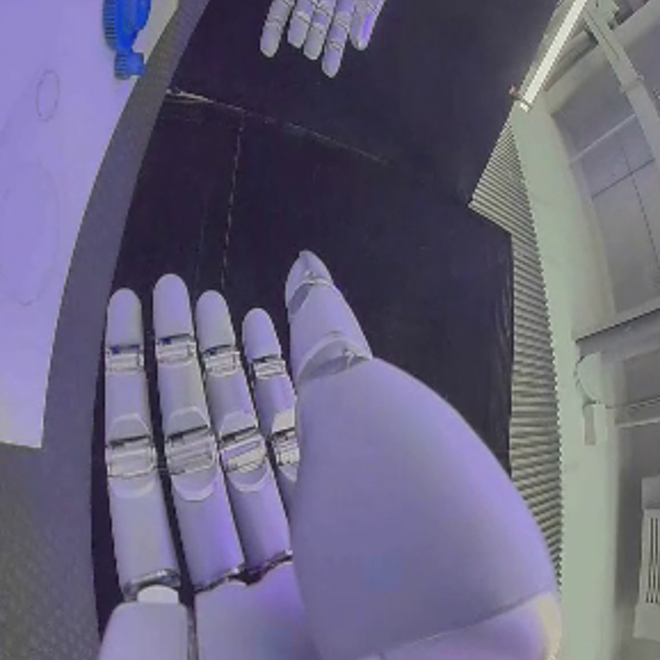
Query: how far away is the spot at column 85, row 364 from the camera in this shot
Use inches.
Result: 9
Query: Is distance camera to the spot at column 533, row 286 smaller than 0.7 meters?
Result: no
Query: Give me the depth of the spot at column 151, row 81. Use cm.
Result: 28
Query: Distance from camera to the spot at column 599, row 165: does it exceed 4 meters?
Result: no
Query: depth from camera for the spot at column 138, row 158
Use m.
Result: 0.29
